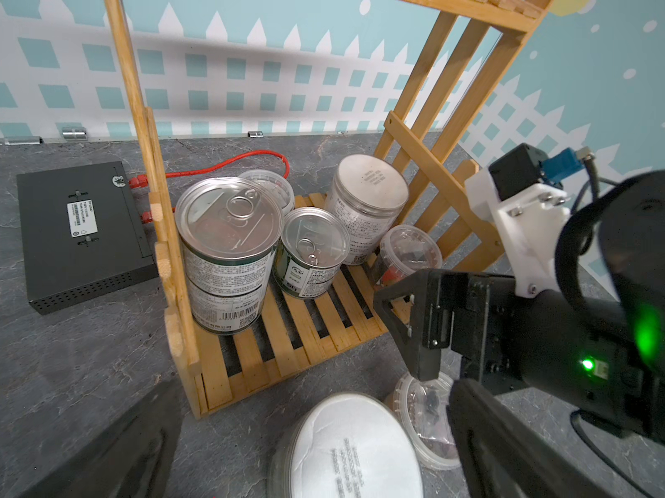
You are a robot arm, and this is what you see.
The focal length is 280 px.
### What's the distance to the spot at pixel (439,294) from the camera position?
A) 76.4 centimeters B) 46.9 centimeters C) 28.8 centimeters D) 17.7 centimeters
D)

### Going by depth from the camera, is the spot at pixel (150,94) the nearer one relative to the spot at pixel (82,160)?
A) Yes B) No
B)

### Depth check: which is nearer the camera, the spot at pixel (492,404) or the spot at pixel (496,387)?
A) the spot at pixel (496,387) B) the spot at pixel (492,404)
B)

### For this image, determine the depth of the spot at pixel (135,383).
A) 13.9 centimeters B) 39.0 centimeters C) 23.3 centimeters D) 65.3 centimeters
C)

